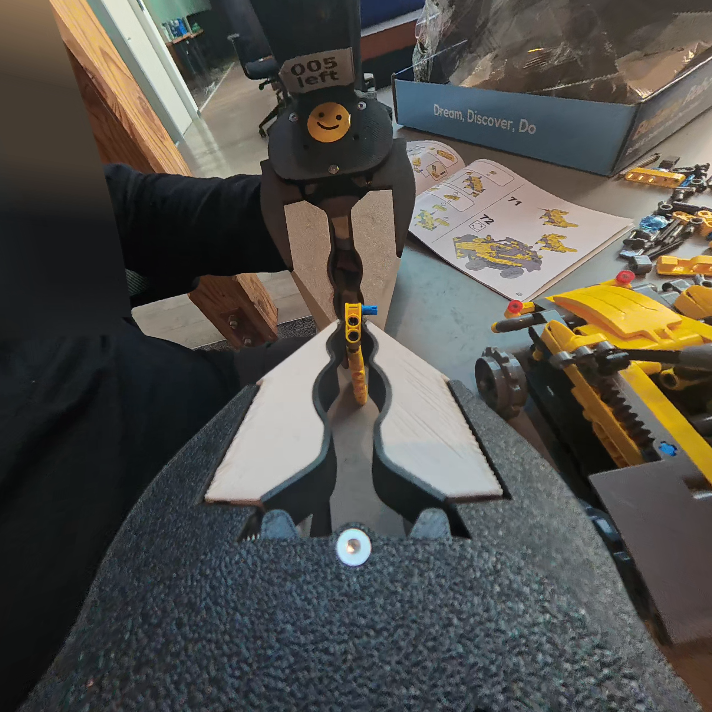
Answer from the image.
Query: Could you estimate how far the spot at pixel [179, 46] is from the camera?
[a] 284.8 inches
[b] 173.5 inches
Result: [b]
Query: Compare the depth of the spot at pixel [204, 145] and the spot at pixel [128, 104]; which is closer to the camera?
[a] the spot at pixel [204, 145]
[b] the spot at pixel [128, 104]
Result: [b]
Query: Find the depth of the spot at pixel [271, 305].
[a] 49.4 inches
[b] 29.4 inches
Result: [a]
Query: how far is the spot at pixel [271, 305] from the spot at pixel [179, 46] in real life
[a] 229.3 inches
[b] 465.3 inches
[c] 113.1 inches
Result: [a]
